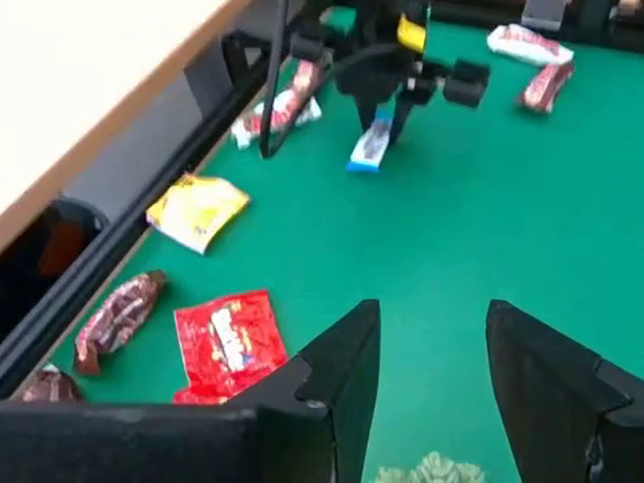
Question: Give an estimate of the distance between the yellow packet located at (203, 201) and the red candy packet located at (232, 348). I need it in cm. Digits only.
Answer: 15.0

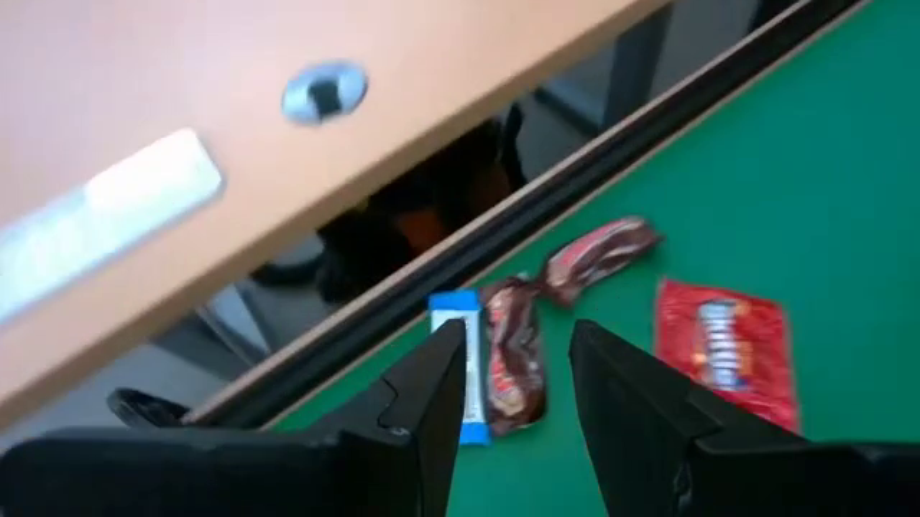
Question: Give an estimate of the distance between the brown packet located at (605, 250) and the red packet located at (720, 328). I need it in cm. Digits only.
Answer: 8.0

